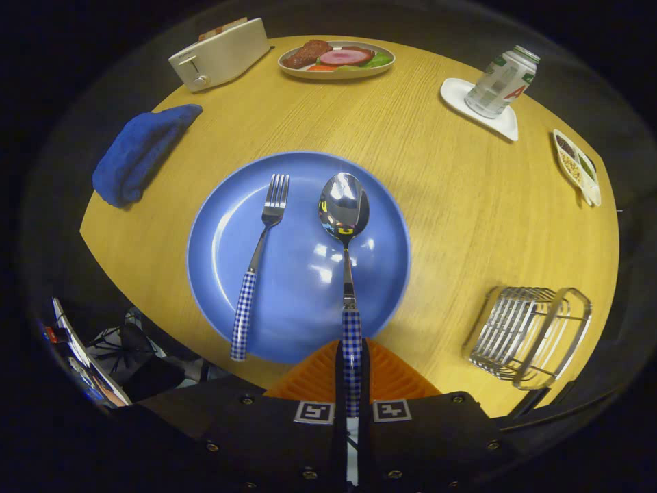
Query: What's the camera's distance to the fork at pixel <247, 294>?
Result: 176 mm
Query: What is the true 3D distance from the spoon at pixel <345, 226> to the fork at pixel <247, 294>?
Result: 104 mm
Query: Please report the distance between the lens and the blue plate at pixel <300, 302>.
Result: 193 mm
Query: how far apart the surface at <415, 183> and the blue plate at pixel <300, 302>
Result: 175 mm
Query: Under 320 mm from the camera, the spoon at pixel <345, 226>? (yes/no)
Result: yes
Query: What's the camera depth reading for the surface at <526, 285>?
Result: 185 mm
